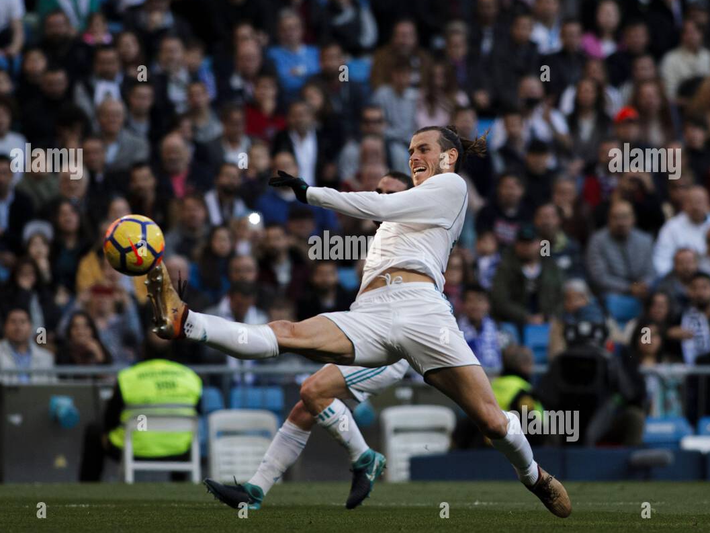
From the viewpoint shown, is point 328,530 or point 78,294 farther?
point 78,294

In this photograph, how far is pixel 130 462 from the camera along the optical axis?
14590 millimetres

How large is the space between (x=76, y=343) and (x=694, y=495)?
20.7 feet

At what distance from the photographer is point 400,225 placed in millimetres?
9528

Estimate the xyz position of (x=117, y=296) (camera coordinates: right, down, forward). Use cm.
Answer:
(-241, 31, 1622)

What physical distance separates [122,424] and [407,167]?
5340 millimetres

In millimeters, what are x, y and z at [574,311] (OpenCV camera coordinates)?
(2281, 467, 16637)

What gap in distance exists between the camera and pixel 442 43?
20908 millimetres

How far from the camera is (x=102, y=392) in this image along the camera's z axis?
50.7 ft

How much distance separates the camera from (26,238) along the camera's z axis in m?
16.3

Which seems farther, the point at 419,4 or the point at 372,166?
the point at 419,4

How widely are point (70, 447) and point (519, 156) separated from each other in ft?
22.7

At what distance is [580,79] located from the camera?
2054cm

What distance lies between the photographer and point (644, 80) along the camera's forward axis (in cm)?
2045

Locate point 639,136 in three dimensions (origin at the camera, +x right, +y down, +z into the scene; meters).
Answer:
(3.57, -1.64, 20.13)

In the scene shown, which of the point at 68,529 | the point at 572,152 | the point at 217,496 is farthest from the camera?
the point at 572,152

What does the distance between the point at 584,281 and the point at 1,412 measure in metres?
6.72

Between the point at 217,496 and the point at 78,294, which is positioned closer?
the point at 217,496

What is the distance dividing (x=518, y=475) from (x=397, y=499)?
266cm

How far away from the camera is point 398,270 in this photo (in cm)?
947

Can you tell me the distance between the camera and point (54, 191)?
17.0 m

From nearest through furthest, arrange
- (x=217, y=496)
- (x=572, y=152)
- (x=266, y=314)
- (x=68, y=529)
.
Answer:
(x=68, y=529), (x=217, y=496), (x=266, y=314), (x=572, y=152)

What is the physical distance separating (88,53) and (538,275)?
5655 millimetres
